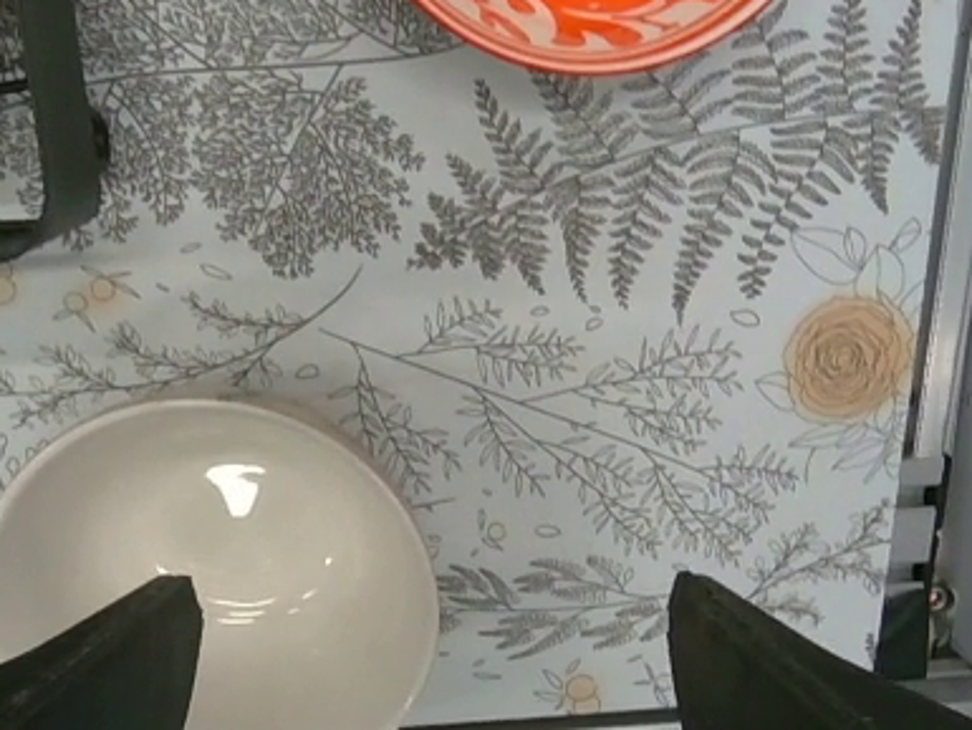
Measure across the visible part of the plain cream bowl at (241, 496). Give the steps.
Physical size ≈ 11.5 cm
Opposite edges: (43, 452), (395, 728)
Size in the image = √((395 - 43)² + (728 - 452)²) = 447 px
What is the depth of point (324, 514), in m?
0.312
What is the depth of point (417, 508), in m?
0.315
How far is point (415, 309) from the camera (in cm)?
29.2
